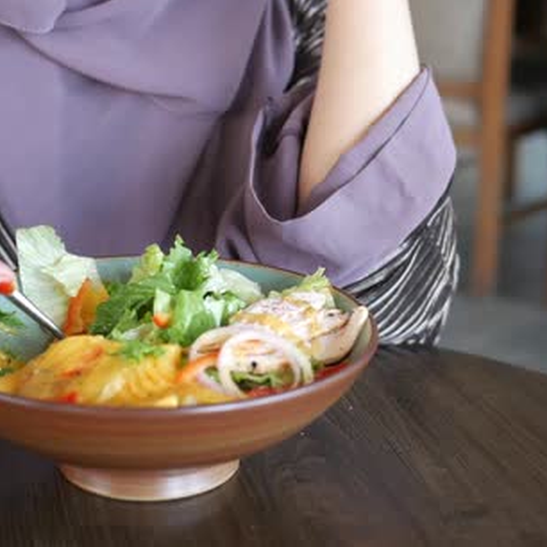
Query: What distance is there between the bowl foot at 149,481 and the sliced onion at 269,347? In cm, please.
Result: Approx. 8.3 cm.
Query: What distance is there between the bowl rim at 161,413 and the bowl at 126,429? In cm, please.
Result: Approx. 1.7 cm.
Query: What distance is there between the salad at 165,331 and the yellow food in bowl at 104,376? In cm, please.
Result: Approx. 5.5 cm.
Query: Judging by the image, how wide do you think the sliced onion at 269,347 is? In cm, please.
Result: Approx. 4.2 cm.
Query: I'd like the distance from the camera to the yellow food in bowl at 104,376. In cm, please.
Result: Approx. 75.1 cm.
